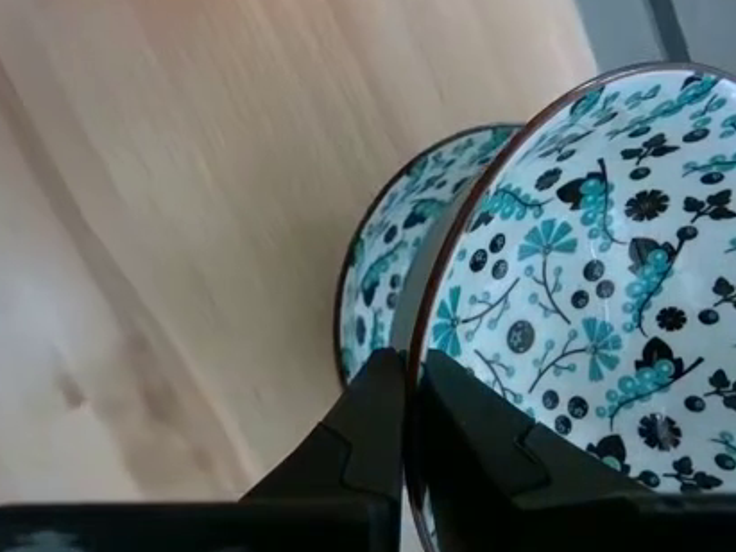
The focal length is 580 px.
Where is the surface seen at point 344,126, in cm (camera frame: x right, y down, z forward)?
(-1.5, -9.3, 36.2)

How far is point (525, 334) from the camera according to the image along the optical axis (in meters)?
0.160

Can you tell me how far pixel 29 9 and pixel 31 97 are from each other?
4.6 centimetres

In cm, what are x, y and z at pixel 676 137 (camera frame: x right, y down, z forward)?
(7.5, -3.4, 14.2)

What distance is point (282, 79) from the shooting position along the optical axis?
1.147 feet

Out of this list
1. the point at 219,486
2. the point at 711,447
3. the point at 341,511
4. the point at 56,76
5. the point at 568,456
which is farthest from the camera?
the point at 219,486

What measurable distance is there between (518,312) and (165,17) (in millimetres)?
277

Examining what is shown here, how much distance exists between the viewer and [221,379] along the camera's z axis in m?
0.343

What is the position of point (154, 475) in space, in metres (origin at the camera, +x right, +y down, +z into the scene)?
(-0.123, 0.115, 0.333)

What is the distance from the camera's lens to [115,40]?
1.050 ft

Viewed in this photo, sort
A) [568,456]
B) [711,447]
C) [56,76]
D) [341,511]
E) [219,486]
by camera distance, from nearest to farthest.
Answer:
1. [341,511]
2. [568,456]
3. [711,447]
4. [56,76]
5. [219,486]

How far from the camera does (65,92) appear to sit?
1.026 ft

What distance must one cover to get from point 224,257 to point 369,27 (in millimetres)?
169

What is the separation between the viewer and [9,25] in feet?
0.996

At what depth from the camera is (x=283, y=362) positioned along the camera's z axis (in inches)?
13.96

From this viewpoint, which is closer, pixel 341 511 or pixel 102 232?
pixel 341 511

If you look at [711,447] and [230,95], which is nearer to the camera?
[711,447]

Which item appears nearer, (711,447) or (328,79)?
(711,447)

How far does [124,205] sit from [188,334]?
81 millimetres

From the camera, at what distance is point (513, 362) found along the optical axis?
0.519 feet

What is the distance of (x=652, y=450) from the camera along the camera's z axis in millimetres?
157

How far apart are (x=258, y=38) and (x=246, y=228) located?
113 millimetres

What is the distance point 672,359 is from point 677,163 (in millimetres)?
54
